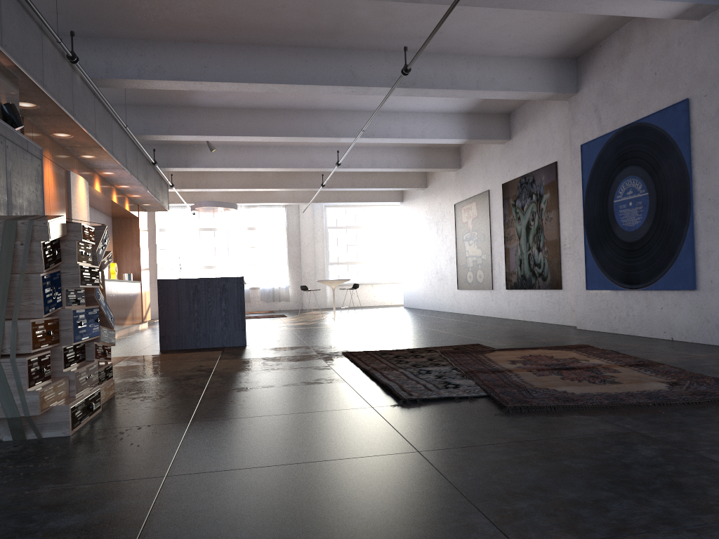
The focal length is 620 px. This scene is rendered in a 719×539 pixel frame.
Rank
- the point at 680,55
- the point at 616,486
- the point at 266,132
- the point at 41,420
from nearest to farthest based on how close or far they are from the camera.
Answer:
1. the point at 616,486
2. the point at 41,420
3. the point at 680,55
4. the point at 266,132

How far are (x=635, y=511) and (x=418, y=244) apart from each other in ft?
55.4

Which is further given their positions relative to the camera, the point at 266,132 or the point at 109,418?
the point at 266,132

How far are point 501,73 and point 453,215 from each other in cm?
672

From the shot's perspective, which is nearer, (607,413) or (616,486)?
(616,486)

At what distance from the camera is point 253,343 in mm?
8916

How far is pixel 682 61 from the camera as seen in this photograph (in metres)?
6.91

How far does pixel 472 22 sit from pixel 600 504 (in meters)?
6.84

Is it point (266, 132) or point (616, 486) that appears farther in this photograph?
point (266, 132)

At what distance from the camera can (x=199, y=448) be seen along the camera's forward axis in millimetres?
3056

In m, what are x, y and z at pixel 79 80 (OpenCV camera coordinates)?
(-3.50, -2.32, 7.10)

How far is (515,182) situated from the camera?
11821 millimetres

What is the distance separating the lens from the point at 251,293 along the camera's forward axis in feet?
72.3

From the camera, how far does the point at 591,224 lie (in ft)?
29.0

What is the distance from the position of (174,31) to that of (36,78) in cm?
241

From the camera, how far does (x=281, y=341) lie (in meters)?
9.09

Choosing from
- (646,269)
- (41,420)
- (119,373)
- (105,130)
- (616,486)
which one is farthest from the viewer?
(105,130)

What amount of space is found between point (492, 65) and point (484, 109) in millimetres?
2799

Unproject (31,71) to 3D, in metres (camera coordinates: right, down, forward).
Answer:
(-3.13, -1.87, 5.48)

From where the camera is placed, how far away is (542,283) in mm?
10894

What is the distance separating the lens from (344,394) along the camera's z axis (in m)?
4.42

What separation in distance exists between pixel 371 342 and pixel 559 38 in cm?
478

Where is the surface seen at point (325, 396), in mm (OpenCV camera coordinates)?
(-427, 800, 4395)
